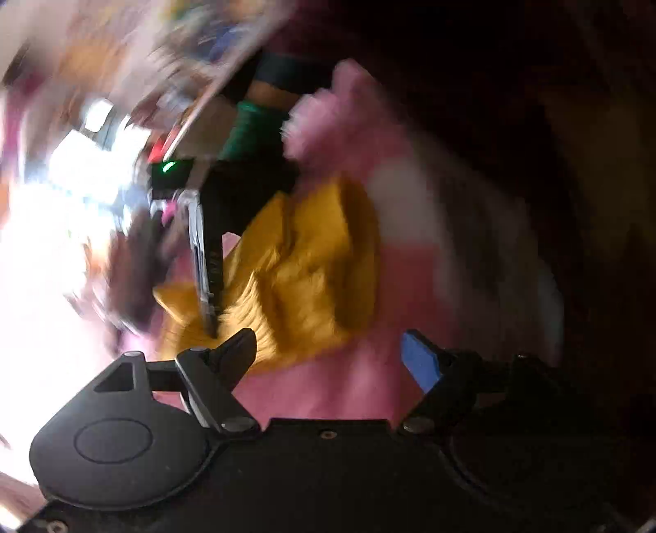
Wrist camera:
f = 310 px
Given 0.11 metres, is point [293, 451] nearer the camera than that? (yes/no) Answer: yes
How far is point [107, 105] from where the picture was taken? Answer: 1.351 metres
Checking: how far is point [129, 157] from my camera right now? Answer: 1.522 metres
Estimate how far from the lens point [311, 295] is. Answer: 0.217 metres
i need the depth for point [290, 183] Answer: 0.348 metres
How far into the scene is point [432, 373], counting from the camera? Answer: 0.096 metres
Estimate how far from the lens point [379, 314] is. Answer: 0.206 metres
